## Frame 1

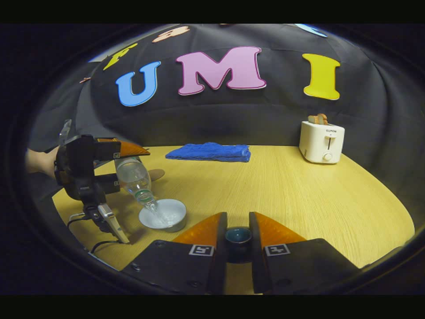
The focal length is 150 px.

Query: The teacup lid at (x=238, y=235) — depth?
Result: ~10 cm
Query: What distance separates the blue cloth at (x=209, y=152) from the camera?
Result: ~56 cm
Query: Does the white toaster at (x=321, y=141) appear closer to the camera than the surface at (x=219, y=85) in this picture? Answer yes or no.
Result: yes
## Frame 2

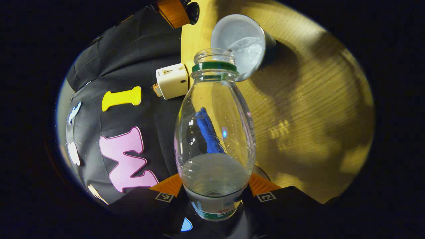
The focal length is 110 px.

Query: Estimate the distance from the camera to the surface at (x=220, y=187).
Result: ~7 cm
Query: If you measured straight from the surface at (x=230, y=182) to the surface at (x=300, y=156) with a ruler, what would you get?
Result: ~9 cm
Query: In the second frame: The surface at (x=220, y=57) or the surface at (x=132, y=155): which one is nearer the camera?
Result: the surface at (x=220, y=57)
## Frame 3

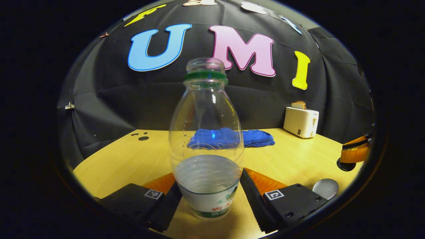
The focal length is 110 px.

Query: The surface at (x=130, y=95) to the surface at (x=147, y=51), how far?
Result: ~26 cm
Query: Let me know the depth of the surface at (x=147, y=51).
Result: ~32 cm
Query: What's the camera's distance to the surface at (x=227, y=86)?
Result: ~45 cm
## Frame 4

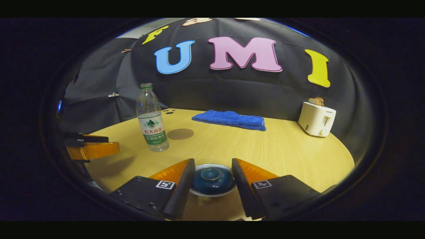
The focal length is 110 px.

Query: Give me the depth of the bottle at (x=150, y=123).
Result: ~22 cm
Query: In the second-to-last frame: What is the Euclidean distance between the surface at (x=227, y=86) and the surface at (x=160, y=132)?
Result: ~41 cm
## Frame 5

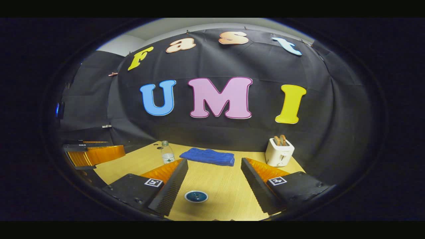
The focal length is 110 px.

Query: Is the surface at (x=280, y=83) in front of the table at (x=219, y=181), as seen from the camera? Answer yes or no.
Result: no
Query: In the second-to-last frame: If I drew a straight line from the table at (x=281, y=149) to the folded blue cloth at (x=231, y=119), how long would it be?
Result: ~28 cm
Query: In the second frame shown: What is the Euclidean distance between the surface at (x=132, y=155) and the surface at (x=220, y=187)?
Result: ~51 cm
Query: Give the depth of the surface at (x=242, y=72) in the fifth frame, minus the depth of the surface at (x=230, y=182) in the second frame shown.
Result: 50 cm
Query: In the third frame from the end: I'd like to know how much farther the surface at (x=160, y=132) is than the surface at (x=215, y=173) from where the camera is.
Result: ~40 cm
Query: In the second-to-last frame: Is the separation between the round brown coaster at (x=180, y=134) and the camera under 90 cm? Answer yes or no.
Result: yes
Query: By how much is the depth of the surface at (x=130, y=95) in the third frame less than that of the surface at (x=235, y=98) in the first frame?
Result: 14 cm
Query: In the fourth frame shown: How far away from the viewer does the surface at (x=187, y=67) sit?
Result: ~55 cm
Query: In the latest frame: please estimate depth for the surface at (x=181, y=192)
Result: ~34 cm
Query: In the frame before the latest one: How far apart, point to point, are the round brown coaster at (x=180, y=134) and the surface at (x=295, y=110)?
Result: ~62 cm
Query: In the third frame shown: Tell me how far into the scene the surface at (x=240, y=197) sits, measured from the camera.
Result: ~16 cm
